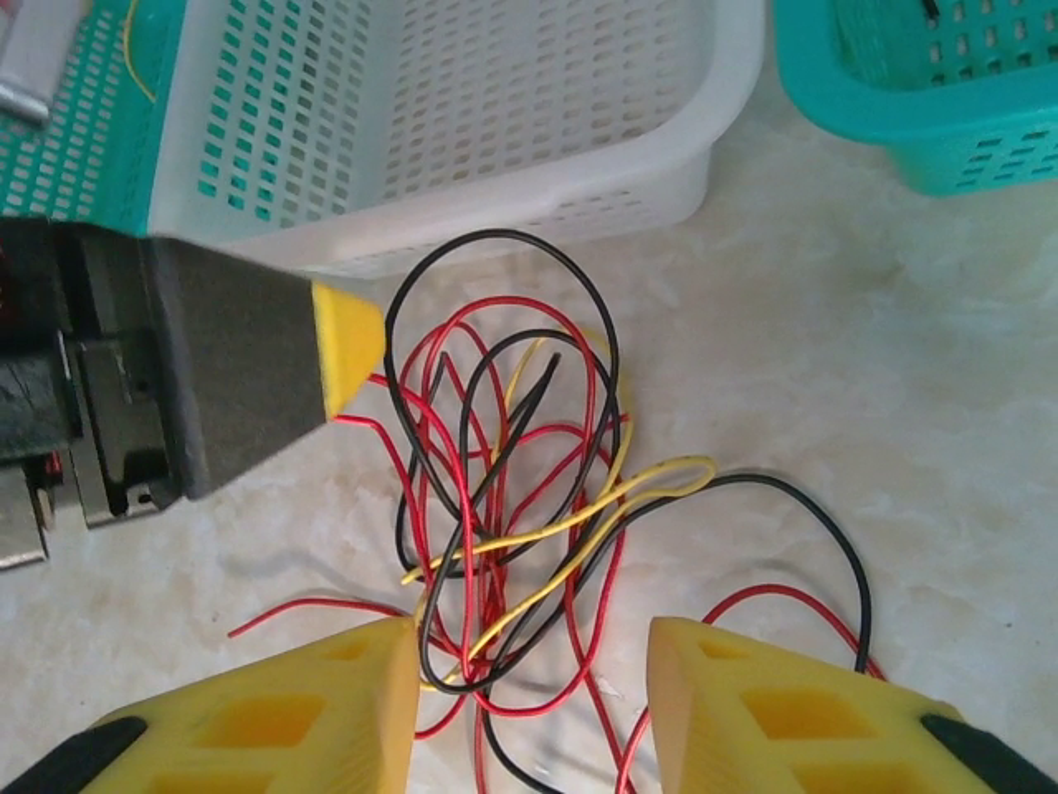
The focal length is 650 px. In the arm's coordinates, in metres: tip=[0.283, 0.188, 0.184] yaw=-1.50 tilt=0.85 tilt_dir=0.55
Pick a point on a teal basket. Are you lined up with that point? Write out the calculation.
Teal basket: pixel (953, 86)
Spot straight below the gripper: (748, 614)
Error right in the picture ≈ 0.076 m
Error up in the picture ≈ 0.121 m
Picture right, in the arm's axes = (cos(yaw), sin(yaw)) = (cos(-1.50), sin(-1.50)) = (0.071, -0.997)
Picture up, in the arm's axes = (-sin(yaw), cos(yaw)) = (0.997, 0.071)
Move = error right * picture right + error up * picture up = 0.076 * (0.071, -0.997) + 0.121 * (0.997, 0.071) = (0.126, -0.067) m
Target = tip + move = (0.283, 0.188) + (0.126, -0.067) = (0.409, 0.121) m
Distance to move = sqrt(0.126^2 + (-0.067)^2) = 0.143 m
Lined up (within 0.02 m)? 0.143 >= 0.02, so no
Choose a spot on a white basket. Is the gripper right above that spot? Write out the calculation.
White basket: pixel (343, 136)
Spot straight below the gripper: (748, 614)
Error right in the picture ≈ -0.193 m
Error up in the picture ≈ 0.257 m
Picture right, in the arm's axes = (cos(yaw), sin(yaw)) = (cos(-1.50), sin(-1.50)) = (0.071, -0.997)
Picture up, in the arm's axes = (-sin(yaw), cos(yaw)) = (0.997, 0.071)
Move = error right * picture right + error up * picture up = -0.193 * (0.071, -0.997) + 0.257 * (0.997, 0.071) = (0.243, 0.211) m
Target = tip + move = (0.283, 0.188) + (0.243, 0.211) = (0.526, 0.399) m
Distance to move = sqrt(0.243^2 + 0.211^2) = 0.322 m
Lined up (within 0.02 m)? 0.322 >= 0.02, so no
